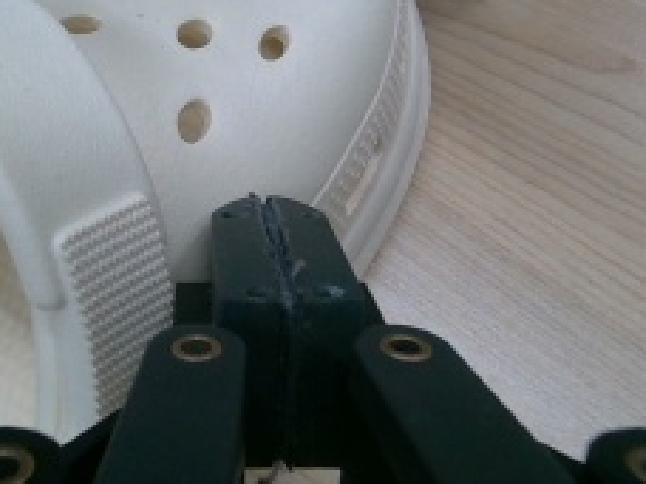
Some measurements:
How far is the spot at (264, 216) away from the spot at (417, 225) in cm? 7.8 centimeters
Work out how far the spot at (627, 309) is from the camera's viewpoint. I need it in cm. 16.4 centimeters
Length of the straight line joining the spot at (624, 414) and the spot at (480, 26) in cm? 11.3 centimeters
